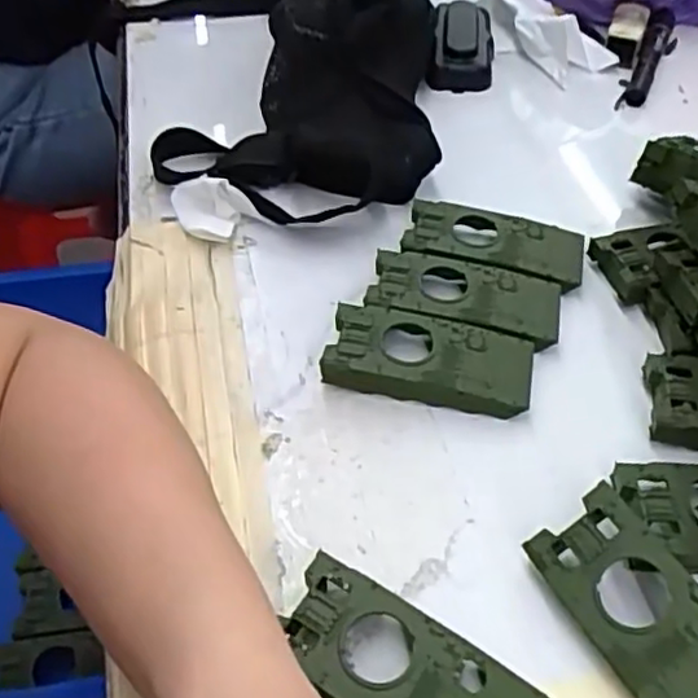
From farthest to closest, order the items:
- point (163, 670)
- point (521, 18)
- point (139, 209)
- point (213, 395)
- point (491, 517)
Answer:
point (521, 18) > point (139, 209) > point (213, 395) > point (491, 517) > point (163, 670)

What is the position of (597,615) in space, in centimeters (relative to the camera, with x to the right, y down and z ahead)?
(9.8, 10.5, 30.9)

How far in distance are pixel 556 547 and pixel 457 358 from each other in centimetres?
10.8

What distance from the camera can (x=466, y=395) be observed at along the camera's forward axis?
385 millimetres

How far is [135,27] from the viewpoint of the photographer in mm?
651

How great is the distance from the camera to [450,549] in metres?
0.348

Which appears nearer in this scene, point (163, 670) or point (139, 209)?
point (163, 670)

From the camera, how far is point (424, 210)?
47.1 centimetres

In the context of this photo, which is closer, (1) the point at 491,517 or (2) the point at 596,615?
(2) the point at 596,615

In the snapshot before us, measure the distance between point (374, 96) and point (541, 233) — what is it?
0.137 m

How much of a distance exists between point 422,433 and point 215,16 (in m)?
0.461

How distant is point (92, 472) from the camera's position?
283mm

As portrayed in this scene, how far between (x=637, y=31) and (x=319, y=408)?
1.395ft

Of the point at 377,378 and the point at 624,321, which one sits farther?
the point at 624,321

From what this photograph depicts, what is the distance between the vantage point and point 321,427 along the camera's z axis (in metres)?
0.389

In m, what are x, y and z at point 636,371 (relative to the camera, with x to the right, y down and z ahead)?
(0.153, 0.012, 0.413)

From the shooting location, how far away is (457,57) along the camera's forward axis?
1.896 ft

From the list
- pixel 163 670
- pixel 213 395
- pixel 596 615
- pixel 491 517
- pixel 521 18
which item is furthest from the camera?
pixel 521 18

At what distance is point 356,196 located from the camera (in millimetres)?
504

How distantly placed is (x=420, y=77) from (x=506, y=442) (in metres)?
0.316

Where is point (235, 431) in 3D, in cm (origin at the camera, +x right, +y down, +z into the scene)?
(-5.6, 4.0, 38.7)

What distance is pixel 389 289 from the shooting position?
42.3 centimetres

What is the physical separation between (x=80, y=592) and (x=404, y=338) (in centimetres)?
21.3
